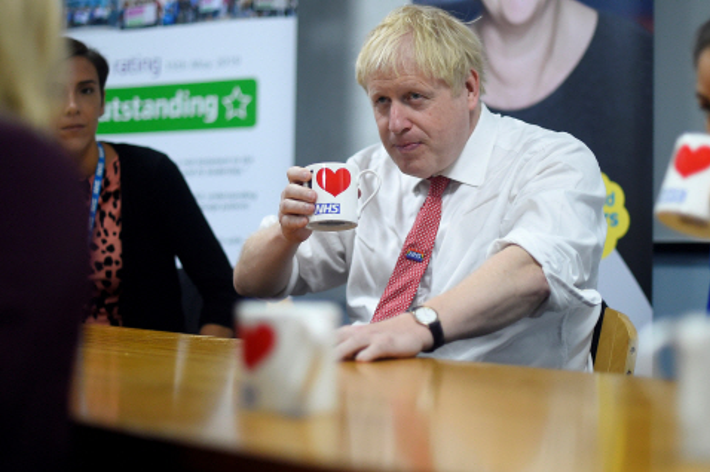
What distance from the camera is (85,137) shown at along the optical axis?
249 centimetres

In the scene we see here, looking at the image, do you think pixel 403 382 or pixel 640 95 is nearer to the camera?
pixel 403 382

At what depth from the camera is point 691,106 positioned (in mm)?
2771

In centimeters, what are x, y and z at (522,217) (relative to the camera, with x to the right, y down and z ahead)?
(35, -4, 171)

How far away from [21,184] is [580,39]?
244 cm

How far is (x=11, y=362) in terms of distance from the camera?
62cm

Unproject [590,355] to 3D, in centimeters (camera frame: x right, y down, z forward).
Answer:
(53, 27, 182)

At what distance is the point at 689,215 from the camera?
98cm

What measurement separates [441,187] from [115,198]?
107 cm

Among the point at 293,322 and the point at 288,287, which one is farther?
the point at 288,287

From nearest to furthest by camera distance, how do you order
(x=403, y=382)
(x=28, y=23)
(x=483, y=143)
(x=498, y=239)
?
(x=28, y=23), (x=403, y=382), (x=498, y=239), (x=483, y=143)

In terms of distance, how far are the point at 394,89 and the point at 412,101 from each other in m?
0.05

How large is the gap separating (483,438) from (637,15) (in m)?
2.23

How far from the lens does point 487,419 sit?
85 centimetres

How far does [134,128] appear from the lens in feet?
13.4

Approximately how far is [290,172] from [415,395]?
758 mm

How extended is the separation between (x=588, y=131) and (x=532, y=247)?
126 cm

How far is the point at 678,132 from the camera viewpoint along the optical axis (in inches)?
110

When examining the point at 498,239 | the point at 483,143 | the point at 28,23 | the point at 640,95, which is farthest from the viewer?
the point at 640,95

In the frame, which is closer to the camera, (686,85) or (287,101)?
(686,85)

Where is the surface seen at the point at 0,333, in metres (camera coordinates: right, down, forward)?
(-0.26, 0.07, 0.62)

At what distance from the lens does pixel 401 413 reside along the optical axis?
0.88 metres

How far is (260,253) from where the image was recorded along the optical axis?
6.31ft
